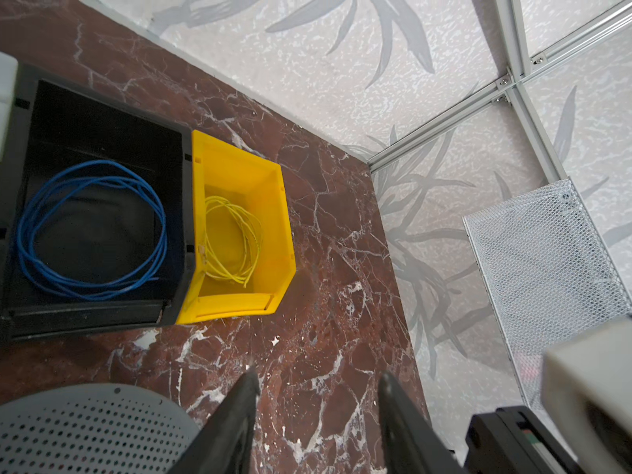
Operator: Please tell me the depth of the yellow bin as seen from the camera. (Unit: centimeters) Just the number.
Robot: 33.8
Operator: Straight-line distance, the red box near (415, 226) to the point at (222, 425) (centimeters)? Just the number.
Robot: red box not visible
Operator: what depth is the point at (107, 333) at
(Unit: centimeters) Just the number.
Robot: 24.1
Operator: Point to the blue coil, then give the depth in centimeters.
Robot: (90, 229), 25.2 centimetres
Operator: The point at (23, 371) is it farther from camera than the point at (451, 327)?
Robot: no
